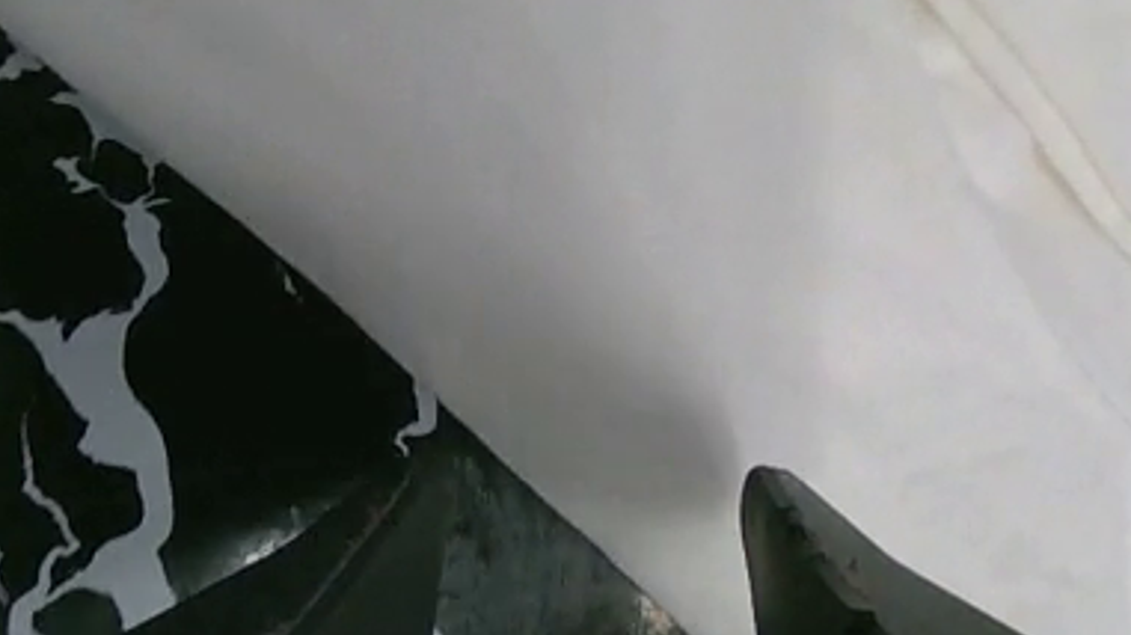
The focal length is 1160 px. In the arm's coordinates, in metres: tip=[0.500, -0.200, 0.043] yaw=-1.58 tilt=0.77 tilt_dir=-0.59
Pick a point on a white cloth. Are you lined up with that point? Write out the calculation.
White cloth: pixel (895, 108)
Going straight down, the gripper lands at: (530, 454)
Offset right in the picture ≈ 0.053 m
Offset up in the picture ≈ 0.048 m
Picture right, in the arm's axes = (cos(yaw), sin(yaw)) = (cos(-1.58), sin(-1.58)) = (-0.009, -1.000)
Picture up, in the arm's axes = (-sin(yaw), cos(yaw)) = (1.000, -0.009)
Move = offset right * picture right + offset up * picture up = 0.053 * (-0.009, -1.000) + 0.048 * (1.000, -0.009) = (0.048, -0.053) m
New position = tip + move = (0.500, -0.200) + (0.048, -0.053) = (0.548, -0.253) m
Distance to move = sqrt(0.048^2 + (-0.053)^2) = 0.072 m
Lined up (within 0.02 m)? 0.072 >= 0.02, so no
